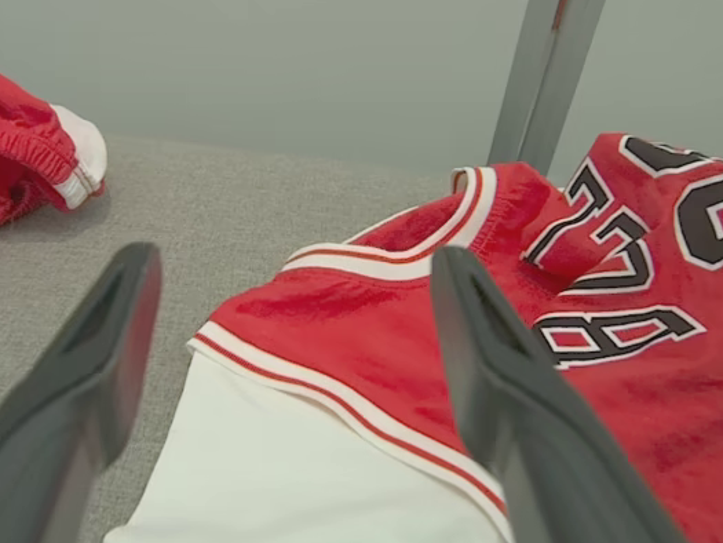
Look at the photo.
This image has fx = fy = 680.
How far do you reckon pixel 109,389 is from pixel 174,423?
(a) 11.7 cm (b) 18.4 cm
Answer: (b)
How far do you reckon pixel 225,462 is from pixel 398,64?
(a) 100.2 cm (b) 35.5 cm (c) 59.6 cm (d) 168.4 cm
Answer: (c)
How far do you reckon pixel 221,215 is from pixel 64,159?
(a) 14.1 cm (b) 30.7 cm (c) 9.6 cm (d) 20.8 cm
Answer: (c)
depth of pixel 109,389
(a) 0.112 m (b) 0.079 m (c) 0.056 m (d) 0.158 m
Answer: (b)
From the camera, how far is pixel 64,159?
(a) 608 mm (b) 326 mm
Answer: (b)
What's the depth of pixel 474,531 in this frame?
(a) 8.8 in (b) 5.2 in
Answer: (a)
